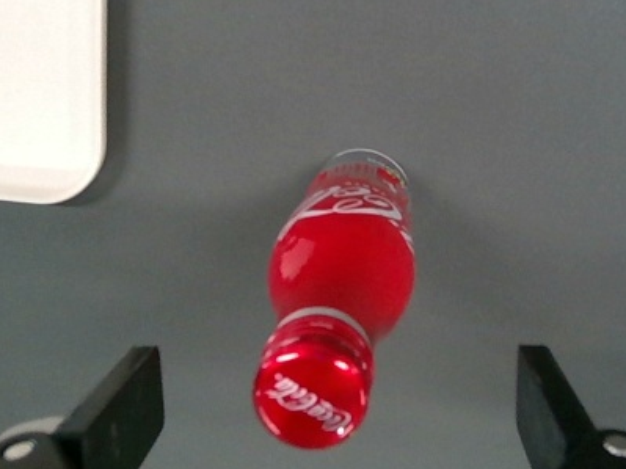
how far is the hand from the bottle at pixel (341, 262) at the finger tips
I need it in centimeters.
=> 4.3 centimetres.
